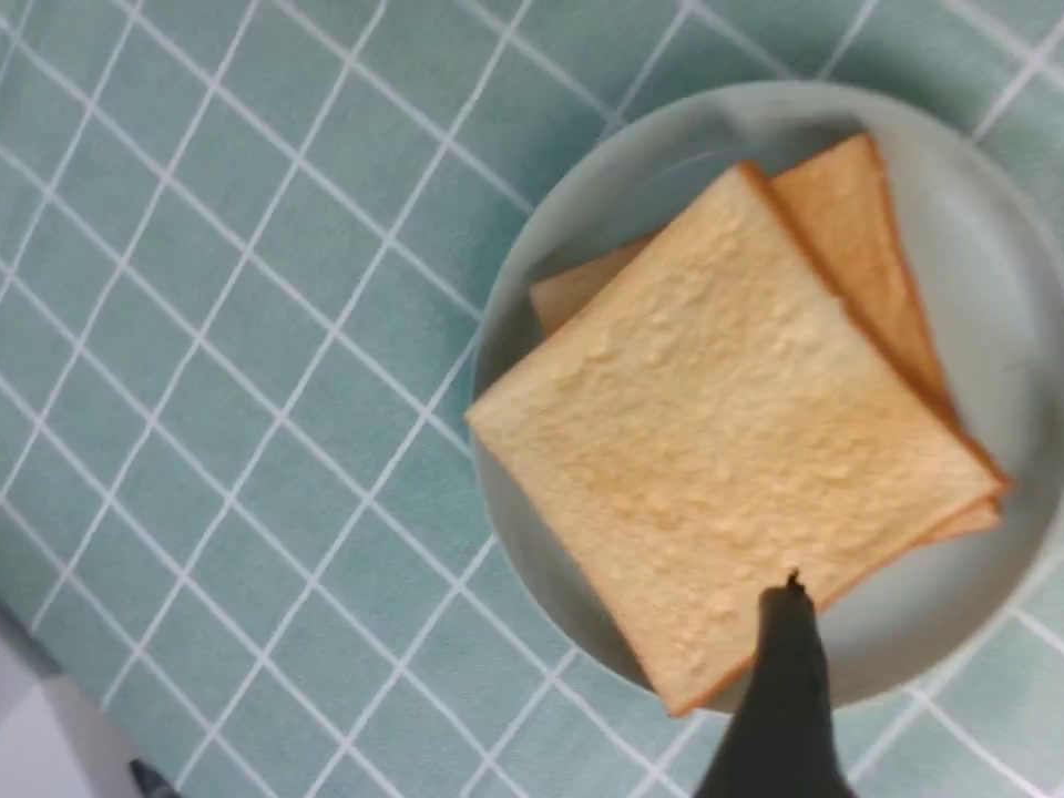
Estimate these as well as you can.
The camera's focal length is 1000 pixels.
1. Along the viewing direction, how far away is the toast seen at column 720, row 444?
~28.7 centimeters
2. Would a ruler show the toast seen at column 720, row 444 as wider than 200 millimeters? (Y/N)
N
